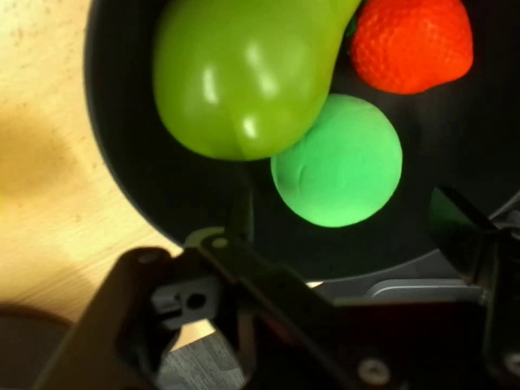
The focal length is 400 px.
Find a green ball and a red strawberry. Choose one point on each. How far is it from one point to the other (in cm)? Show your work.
Green ball: at (336, 161), depth ≈ 15.9 cm
Red strawberry: at (411, 46), depth ≈ 14.4 cm
Gap across the image ≈ 4.7 cm
Depth gap = 15.9 − 14.4 = 1.5 cm
Straight-line distance = √(gap across the image² + depth gap²) = √(4.7² + 1.5²) = 4.9 cm
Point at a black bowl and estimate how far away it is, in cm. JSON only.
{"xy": [498, 109], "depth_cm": 17.7}
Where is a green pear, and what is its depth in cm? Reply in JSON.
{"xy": [243, 82], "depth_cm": 12.4}
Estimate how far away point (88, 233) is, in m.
0.235
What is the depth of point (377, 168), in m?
0.162
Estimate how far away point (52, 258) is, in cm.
24.3
